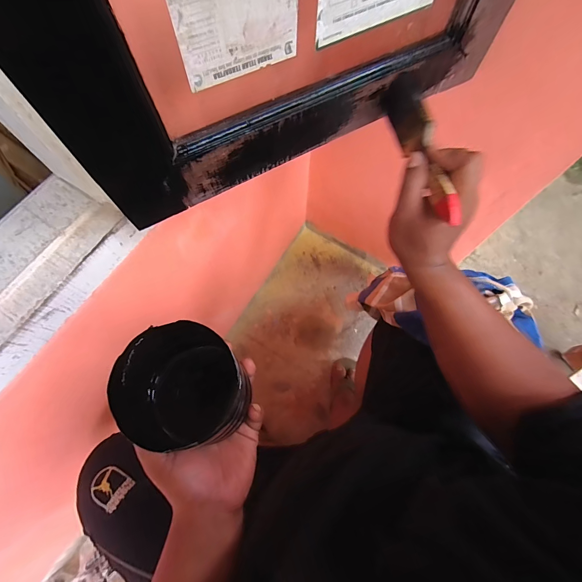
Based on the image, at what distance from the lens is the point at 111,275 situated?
1.203ft

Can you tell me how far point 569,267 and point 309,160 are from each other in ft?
3.021

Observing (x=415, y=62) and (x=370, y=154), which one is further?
(x=370, y=154)

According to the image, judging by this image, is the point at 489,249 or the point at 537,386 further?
the point at 489,249

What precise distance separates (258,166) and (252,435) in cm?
28.2

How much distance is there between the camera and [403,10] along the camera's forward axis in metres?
0.287

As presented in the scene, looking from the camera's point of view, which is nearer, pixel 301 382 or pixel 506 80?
pixel 506 80

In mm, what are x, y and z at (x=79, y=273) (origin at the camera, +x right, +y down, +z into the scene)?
(-217, -18, 325)

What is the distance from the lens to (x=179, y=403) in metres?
0.294

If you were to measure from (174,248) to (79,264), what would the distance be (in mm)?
136

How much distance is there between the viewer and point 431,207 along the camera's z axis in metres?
0.303

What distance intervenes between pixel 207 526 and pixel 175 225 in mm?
336

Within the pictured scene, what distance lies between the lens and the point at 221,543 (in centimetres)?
27.9

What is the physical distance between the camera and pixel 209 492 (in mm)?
280

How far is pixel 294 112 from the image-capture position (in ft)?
1.011

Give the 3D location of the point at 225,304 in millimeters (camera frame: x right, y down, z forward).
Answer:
(-146, 30, 709)

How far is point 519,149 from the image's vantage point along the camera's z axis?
0.463m

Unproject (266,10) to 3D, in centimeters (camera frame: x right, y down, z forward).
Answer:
(-1.8, -20.2, 22.8)

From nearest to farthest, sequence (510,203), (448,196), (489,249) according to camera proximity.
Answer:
1. (448,196)
2. (510,203)
3. (489,249)

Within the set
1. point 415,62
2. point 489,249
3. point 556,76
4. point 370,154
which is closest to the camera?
point 415,62

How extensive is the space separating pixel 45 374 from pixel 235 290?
1.367 ft

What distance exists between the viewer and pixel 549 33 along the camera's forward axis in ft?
1.182

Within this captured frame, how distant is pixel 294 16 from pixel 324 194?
57.7 centimetres
